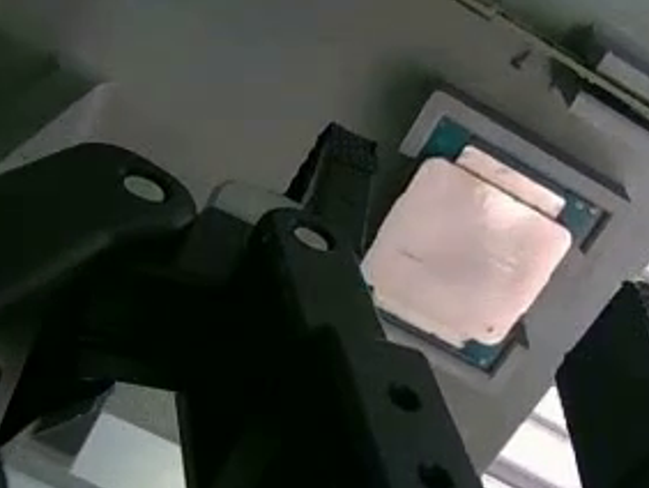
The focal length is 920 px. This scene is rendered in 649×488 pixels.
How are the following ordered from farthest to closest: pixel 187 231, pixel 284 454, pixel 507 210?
1. pixel 507 210
2. pixel 187 231
3. pixel 284 454

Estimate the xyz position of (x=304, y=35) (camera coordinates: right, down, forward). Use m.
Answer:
(-0.004, -0.049, 0.221)

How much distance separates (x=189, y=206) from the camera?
115mm

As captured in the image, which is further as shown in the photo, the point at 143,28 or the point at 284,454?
the point at 143,28

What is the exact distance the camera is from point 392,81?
22.3cm

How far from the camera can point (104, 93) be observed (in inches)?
9.13

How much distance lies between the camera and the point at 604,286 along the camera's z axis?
0.785 ft

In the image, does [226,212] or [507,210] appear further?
[507,210]

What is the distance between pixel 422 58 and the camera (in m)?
0.220

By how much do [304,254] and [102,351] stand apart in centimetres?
2.6

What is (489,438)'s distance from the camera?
0.863 feet

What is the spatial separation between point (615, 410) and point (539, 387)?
0.397 ft

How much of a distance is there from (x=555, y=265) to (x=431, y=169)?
0.040 meters

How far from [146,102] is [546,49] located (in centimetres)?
9.8

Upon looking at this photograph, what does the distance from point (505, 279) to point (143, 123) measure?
0.098m

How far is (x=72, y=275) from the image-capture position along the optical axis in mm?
96

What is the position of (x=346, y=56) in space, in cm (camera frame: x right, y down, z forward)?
(0.6, -4.5, 22.2)

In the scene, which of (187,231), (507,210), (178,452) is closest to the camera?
(187,231)

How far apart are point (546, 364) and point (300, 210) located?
15.2 centimetres

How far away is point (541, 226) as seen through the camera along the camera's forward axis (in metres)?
0.219

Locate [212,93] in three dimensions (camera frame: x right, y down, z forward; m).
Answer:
(-0.027, -0.037, 0.230)

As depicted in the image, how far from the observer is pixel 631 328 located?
0.143 meters

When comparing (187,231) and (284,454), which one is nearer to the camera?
(284,454)
